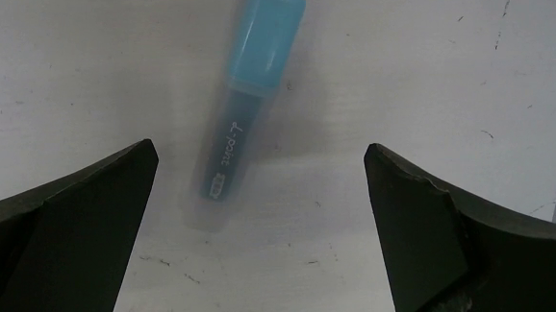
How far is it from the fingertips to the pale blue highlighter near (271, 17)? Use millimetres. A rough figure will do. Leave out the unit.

54

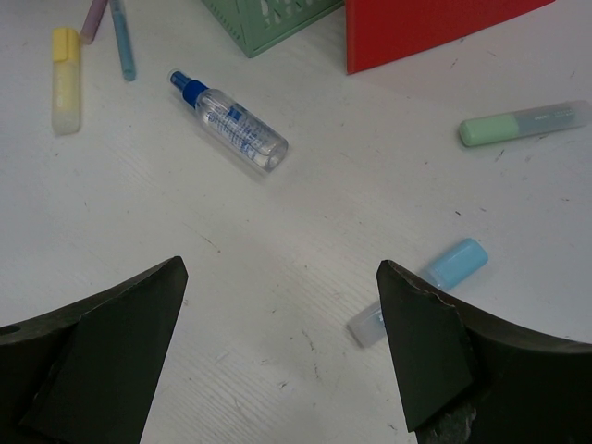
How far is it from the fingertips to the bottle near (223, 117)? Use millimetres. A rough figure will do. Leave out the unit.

206

